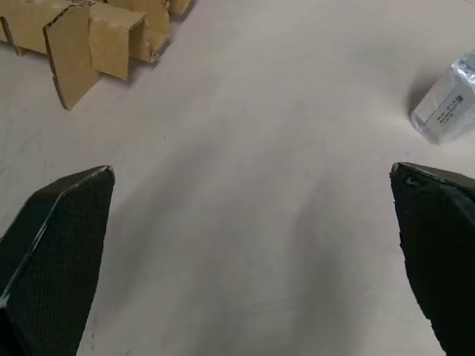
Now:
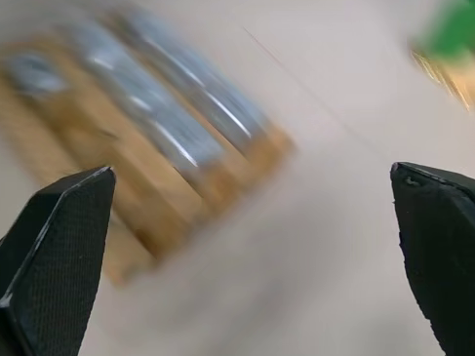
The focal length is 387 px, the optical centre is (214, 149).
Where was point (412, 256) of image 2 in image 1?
on the gripper
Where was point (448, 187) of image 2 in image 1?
on the gripper
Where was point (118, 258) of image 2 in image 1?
[95, 21]
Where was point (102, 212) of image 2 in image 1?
on the gripper
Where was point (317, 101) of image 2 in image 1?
out of view
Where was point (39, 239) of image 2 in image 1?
on the gripper
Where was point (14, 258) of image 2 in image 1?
on the gripper
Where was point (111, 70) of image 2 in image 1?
out of view
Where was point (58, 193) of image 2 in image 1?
on the gripper
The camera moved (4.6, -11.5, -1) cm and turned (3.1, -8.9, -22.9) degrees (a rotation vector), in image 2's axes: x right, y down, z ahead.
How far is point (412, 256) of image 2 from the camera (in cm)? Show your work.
Same point in image 1: it moves with the camera, so can't triangulate
Depth by eye ~ 8.8 cm
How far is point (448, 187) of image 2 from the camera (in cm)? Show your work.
Same point in image 1: it moves with the camera, so can't triangulate
Depth by eye ~ 7.5 cm
